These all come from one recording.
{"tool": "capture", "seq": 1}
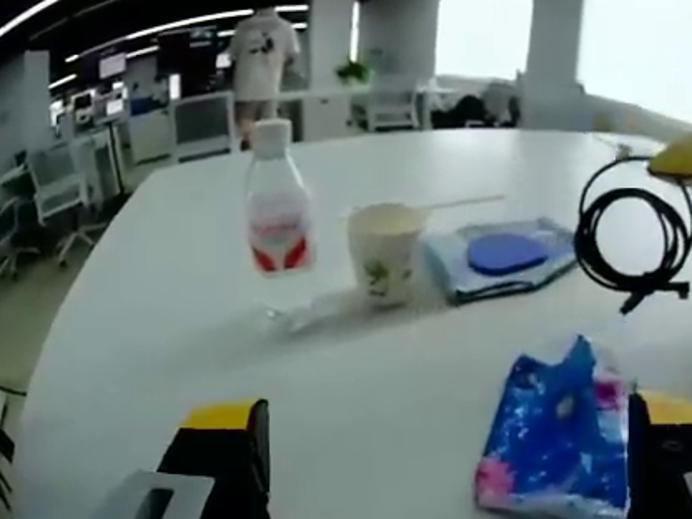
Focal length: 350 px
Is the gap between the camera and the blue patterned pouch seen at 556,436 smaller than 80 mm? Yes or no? No.
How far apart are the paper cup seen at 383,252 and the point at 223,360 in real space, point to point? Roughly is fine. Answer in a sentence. I'd say 171 mm.
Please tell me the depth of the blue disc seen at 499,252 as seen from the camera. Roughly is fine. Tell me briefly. Estimated at 383 mm.
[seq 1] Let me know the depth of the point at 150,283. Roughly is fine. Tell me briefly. Depth: 406 mm.
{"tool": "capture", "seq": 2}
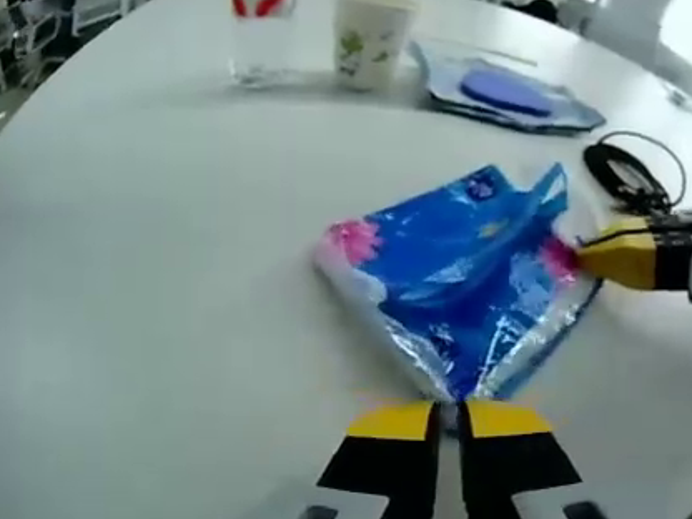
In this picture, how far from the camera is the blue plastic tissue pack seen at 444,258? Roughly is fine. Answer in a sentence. I'd estimate 161 mm.
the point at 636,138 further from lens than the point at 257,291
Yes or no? Yes.
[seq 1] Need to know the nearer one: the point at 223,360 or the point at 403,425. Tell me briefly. the point at 403,425
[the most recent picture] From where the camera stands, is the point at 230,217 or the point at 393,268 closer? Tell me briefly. The point at 393,268, I think.
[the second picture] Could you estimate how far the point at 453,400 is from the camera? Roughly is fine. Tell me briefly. 124 mm.
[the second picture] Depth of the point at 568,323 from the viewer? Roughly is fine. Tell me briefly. Around 151 mm.
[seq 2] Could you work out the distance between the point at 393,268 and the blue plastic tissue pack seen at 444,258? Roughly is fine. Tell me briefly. Roughly 25 mm.
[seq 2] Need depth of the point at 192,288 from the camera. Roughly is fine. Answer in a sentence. It's about 154 mm away.
